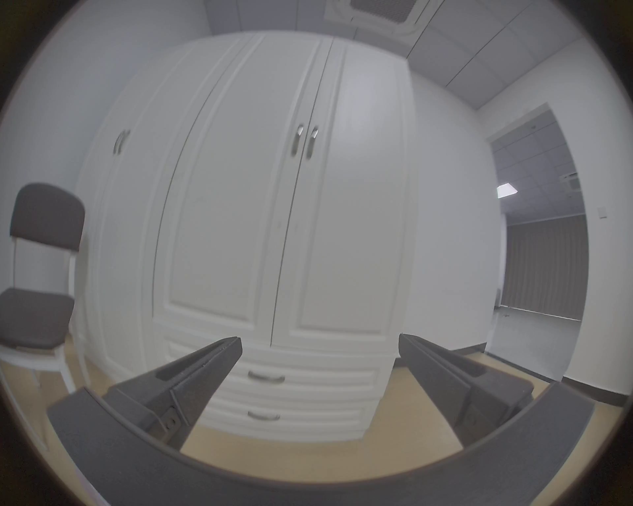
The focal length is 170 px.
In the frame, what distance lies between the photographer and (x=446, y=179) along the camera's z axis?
1054mm

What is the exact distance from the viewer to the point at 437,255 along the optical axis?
1.081m

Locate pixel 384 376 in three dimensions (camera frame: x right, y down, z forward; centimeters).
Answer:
(22.4, 41.0, 47.0)

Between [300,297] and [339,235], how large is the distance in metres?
0.203

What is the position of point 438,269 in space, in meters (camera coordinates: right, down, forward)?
(0.901, 0.123, 1.099)

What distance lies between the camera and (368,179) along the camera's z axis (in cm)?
48.3

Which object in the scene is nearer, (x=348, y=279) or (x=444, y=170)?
(x=348, y=279)

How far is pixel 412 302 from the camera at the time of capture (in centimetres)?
105.5

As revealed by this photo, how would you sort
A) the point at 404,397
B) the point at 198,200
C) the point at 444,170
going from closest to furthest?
the point at 198,200
the point at 404,397
the point at 444,170

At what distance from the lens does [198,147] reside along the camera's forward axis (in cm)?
42.0

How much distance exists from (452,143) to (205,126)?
5.441ft

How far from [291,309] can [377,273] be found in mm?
265

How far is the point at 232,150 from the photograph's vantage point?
1.428ft

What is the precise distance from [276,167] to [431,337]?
59.50 inches

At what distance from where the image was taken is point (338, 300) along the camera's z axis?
46.7 cm

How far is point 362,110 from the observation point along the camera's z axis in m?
0.485

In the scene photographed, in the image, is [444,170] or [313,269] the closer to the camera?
[313,269]

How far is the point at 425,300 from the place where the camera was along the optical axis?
107.5 centimetres

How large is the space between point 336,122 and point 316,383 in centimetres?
83.0

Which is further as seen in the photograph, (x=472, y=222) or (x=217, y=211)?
(x=472, y=222)

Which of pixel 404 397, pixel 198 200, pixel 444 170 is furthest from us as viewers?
pixel 444 170

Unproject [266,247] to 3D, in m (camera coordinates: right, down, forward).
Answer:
(-0.135, -0.016, 0.447)

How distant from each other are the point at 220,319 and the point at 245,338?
0.295ft
